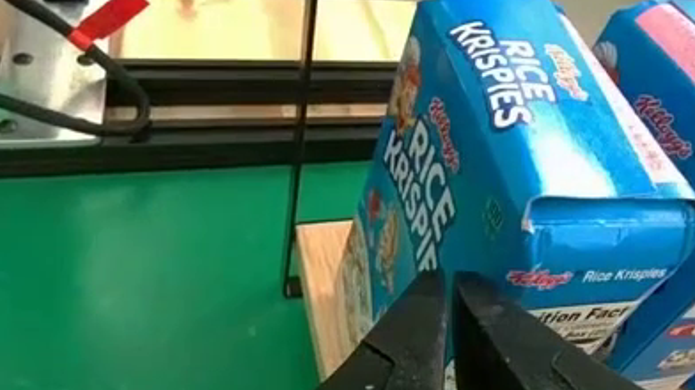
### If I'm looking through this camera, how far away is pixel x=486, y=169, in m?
0.103 meters

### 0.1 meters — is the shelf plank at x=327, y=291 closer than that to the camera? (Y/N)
N

